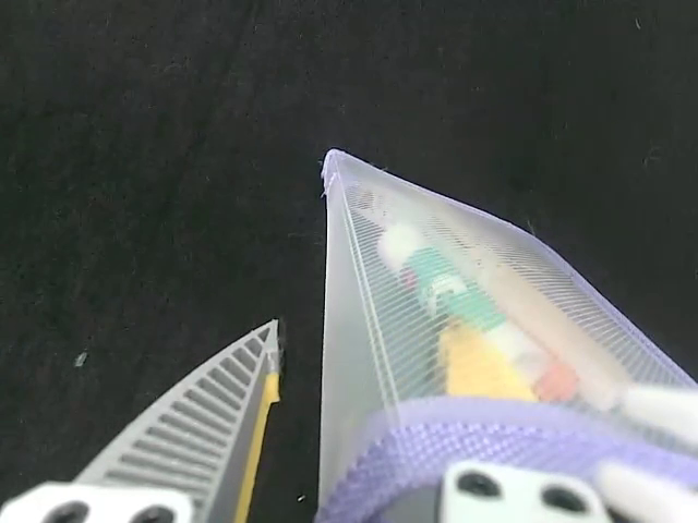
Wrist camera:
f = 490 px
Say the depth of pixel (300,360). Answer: 280 mm
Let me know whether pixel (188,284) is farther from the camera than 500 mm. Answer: No
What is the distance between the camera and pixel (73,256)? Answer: 269 mm
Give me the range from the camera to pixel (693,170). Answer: 306 mm
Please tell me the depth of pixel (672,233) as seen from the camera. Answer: 304 mm
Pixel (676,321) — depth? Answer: 303 mm
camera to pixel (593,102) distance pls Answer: 300 mm
